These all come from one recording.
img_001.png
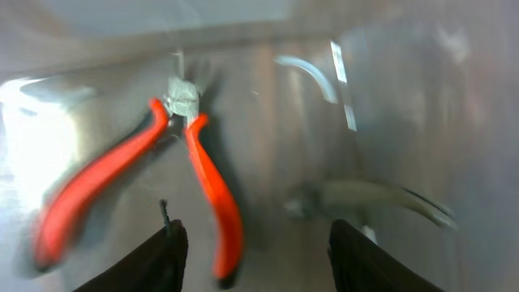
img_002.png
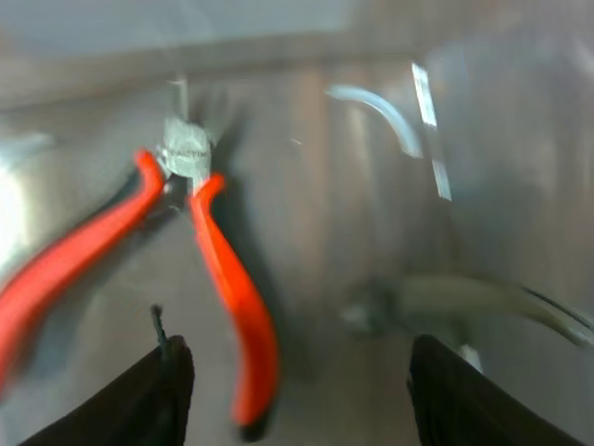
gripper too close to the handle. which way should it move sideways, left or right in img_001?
right

